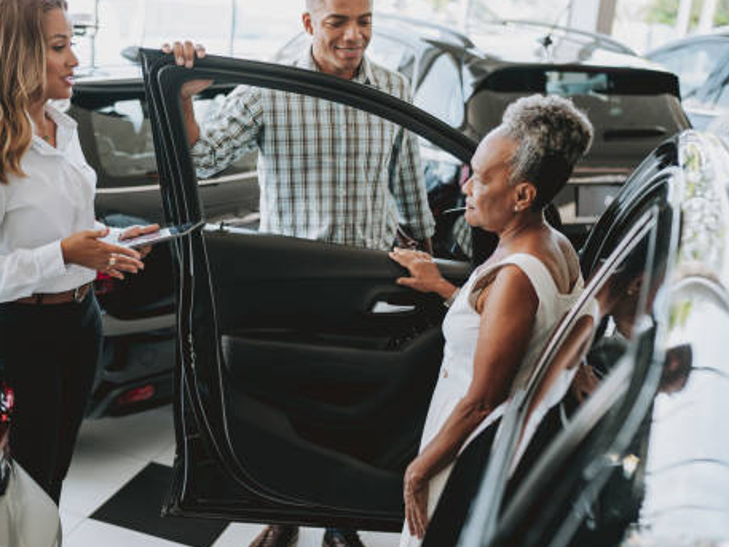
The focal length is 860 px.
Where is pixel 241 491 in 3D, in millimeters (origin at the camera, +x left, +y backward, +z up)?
(253, -1769, -450)

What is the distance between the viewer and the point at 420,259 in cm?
180

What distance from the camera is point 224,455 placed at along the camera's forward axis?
5.77 ft

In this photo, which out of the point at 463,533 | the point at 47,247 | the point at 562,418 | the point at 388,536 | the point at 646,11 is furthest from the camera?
the point at 646,11

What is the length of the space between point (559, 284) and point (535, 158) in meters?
0.21

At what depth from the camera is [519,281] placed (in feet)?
4.37

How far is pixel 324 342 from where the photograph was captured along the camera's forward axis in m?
1.78

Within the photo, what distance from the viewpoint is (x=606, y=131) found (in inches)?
146

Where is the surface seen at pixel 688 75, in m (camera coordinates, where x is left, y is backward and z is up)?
(-2.02, -5.39, 1.23)

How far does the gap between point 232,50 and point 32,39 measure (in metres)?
6.31

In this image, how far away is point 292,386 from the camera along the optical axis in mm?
1764

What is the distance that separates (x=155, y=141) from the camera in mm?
1623

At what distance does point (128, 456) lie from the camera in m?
2.78

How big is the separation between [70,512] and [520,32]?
11.1 feet

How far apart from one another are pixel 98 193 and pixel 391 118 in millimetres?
1085

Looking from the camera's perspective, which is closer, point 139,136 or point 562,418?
point 562,418

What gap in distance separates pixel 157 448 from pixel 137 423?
7.9 inches

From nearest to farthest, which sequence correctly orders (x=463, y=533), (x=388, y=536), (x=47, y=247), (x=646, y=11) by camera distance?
(x=463, y=533) < (x=47, y=247) < (x=388, y=536) < (x=646, y=11)

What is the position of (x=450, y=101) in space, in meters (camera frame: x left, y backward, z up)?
(-0.37, -3.64, 0.73)

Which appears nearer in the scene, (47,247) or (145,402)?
(47,247)

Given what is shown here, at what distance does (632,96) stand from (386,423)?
2.57 meters

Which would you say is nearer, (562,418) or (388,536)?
(562,418)

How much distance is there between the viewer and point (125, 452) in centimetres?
280
